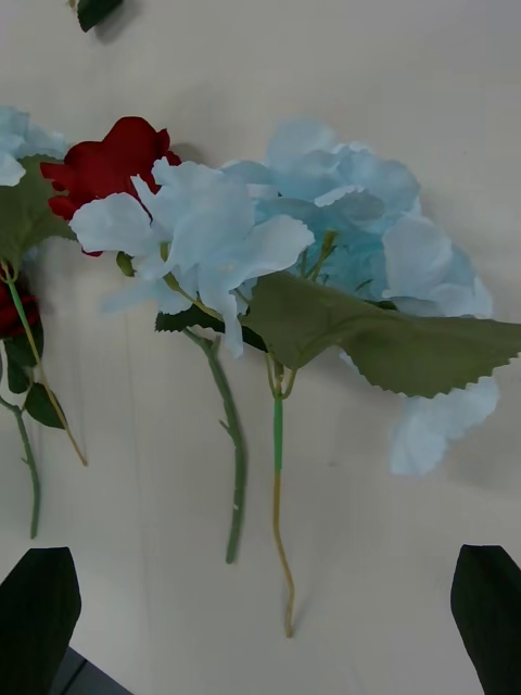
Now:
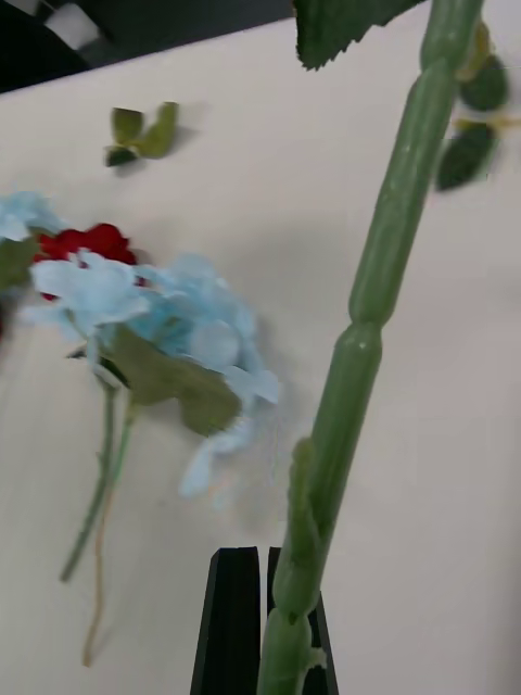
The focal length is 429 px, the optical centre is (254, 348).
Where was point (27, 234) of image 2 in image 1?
[23, 170]
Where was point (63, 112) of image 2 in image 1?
out of view
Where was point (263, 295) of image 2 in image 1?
[407, 154]
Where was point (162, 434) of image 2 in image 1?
[303, 384]
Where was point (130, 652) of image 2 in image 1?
[342, 620]
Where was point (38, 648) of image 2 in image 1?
[228, 622]
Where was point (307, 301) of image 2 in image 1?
[494, 141]
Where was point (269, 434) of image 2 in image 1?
hidden
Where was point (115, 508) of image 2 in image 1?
[268, 478]
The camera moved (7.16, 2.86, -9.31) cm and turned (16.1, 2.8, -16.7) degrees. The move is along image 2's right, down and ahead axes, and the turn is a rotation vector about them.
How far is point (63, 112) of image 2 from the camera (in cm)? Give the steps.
Match in image 1: out of view, so can't triangulate
Estimated depth ≈ 51.7 cm
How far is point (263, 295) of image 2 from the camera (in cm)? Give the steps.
Match in image 1: (407, 154)
Lens distortion: small
Corrected for the turn = (407, 154) rotated by (-16.1, -2.8, 16.7) degrees = (403, 330)
Disparity in x = 403 − 263 = 140 px
Pixels from centre = 403 − 254 = 149 px
Depth = (focal length × move right − pixels from centre × move ahead) / disparity = (429 × 7.16 − 149 × (-9.31)) / 140 = (3071.64 − (-1387.19)) / 140 = 4458.83 / 140 = 31.8 cm
